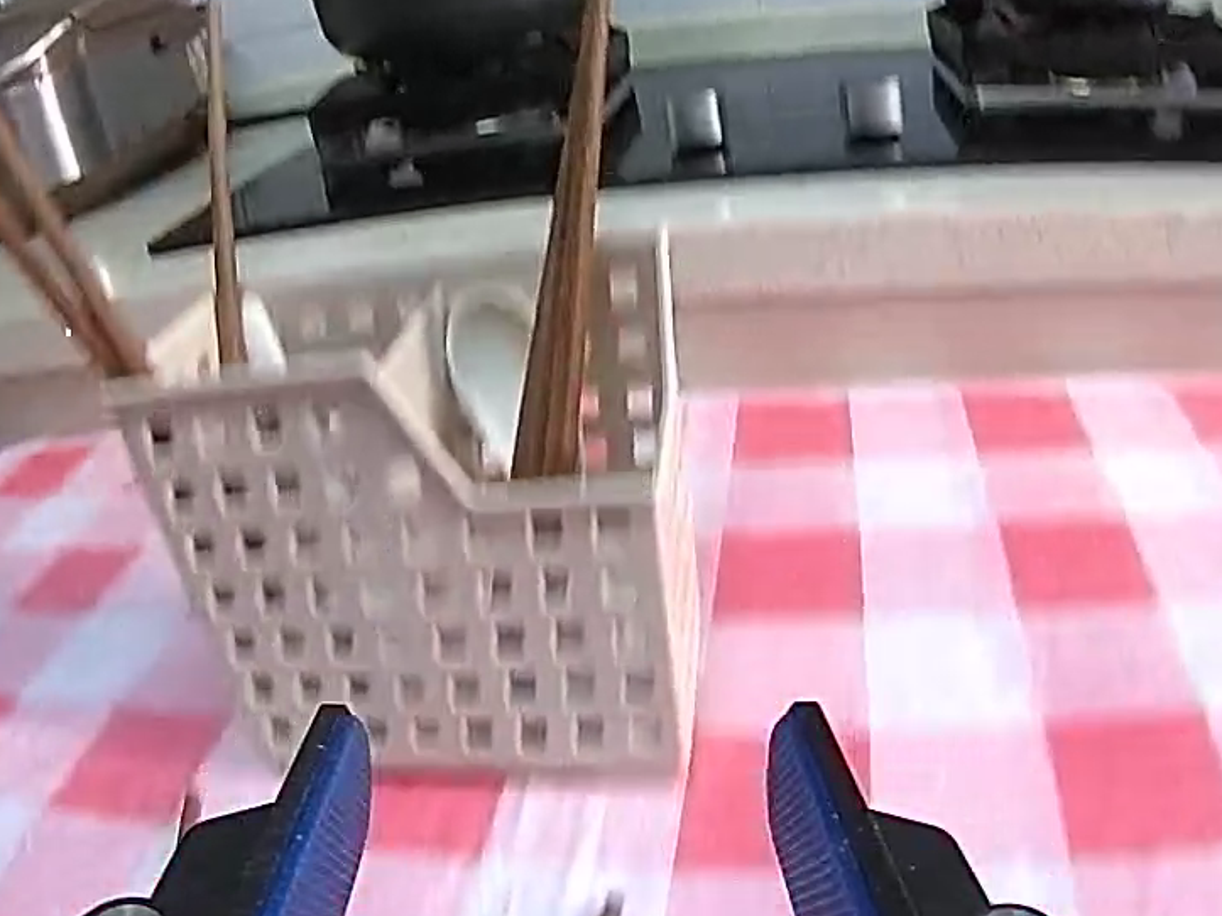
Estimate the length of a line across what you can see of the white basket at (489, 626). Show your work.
Physical size: about 15.1 cm
Edge pixels: (385, 286), (429, 765)
Size in pixels = sqrt((429 - 385)^2 + (765 - 286)^2) = 481 px
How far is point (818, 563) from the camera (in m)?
0.394
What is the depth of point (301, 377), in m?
0.247
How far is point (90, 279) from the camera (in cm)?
24.6
